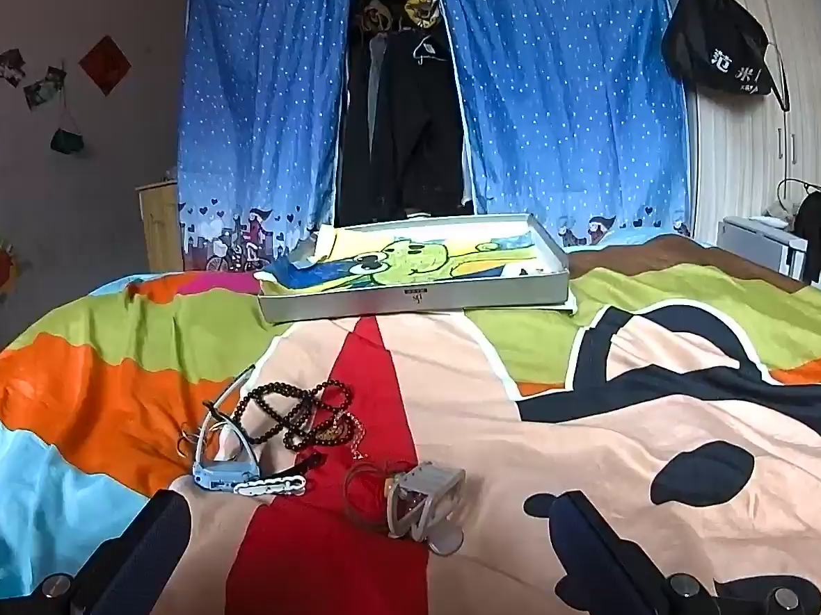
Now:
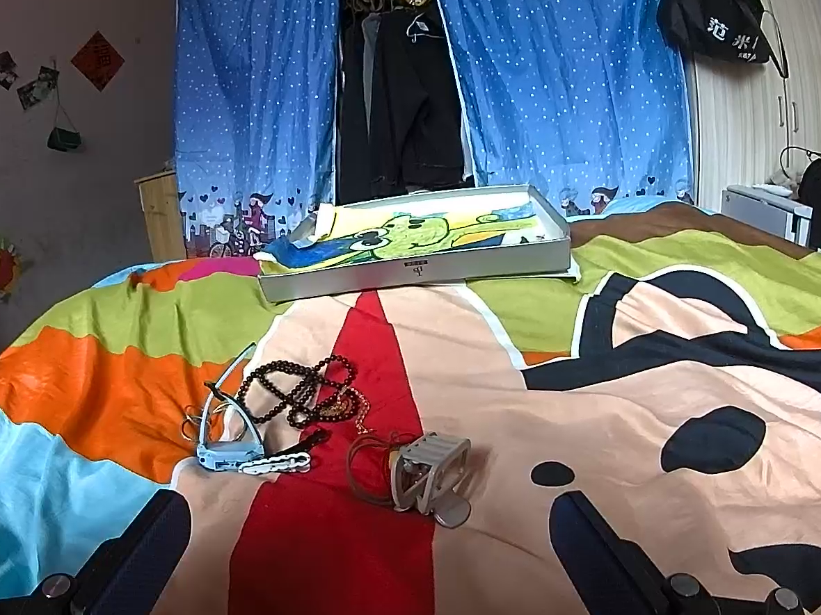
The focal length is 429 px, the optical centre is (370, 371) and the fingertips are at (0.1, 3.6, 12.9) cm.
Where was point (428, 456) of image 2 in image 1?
[424, 486]
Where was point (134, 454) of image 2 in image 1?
[130, 469]
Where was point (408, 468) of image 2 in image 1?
[404, 495]
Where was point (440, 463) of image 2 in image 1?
[435, 492]
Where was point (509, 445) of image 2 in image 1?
[503, 474]
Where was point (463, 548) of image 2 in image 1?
[456, 576]
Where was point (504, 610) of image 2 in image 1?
out of view
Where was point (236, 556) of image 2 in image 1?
[233, 577]
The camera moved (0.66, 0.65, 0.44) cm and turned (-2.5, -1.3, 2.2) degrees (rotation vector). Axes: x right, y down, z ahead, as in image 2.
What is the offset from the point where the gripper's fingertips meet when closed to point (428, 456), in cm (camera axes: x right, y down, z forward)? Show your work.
Match in image 1: (424, 486)
Lens distortion: small
Without the rotation = (424, 486) rotated by (2.5, 1.3, -2.2) degrees = (437, 464)
Parallax in x = 437 - 428 = 9 px, too small to triangulate
Estimated depth ≈ 25.8 cm
Right of the camera = (x - centre x) * depth / focal length = (428 - 370) * 25.8 / 429 = 3.5 cm
Down from the camera = (y - centre y) * depth / focal length = (456 - 371) * 25.8 / 429 = 5.1 cm
Offset = (right, down, depth) - fingertips = (3.5, 5.1, 25.8) - (0.1, 3.6, 12.9) = (3.4, 1.5, 12.9) cm
Would closing now pinch that exact spot? no
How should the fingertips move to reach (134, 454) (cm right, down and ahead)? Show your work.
Match in image 1: (130, 469)
Lens distortion: too large to triangulate
Estimated depth ≈ 30.9 cm
Right of the camera ≈ -19.4 cm
Down from the camera ≈ 6.8 cm
Offset = (right, down, depth) - fingertips = (-19.4, 6.8, 30.9) - (0.1, 3.6, 12.9) = (-19.5, 3.2, 18.0) cm
Would closing now pinch that exact spot? no
